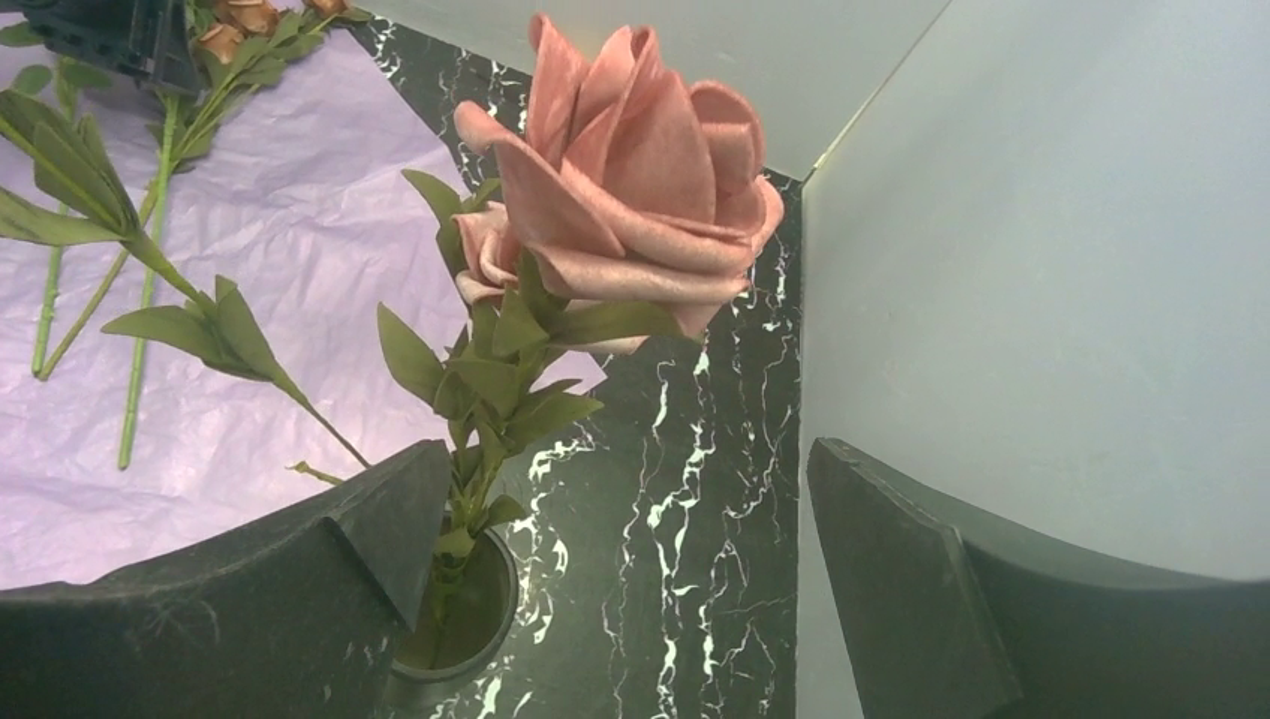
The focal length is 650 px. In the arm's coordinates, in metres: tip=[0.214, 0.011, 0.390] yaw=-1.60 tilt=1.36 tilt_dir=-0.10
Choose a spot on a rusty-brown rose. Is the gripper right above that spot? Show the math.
Rusty-brown rose: at (646, 208)
Spot straight below the gripper: (504, 571)
Gap right in the image ~ -0.020 m, after correcting for the viewing angle (in raw pixels, the point is right of the landing spot)
Gap up in the image ~ 0.010 m
Image right, in the arm's axes = (cos(yaw), sin(yaw)) = (cos(-1.60), sin(-1.60)) = (-0.029, -1.000)
Image up, in the arm's axes = (-sin(yaw), cos(yaw)) = (1.000, -0.029)
Move = gap right * image right + gap up * image up = -0.020 * (-0.029, -1.000) + 0.010 * (1.000, -0.029) = (0.011, 0.020) m
Goal = tip + move = (0.214, 0.011) + (0.011, 0.020) = (0.225, 0.031) m
Length of the move = sqrt(0.011**2 + 0.020**2) = 0.023 m
Lined up (within 0.02 m)? 0.023 >= 0.02, so no
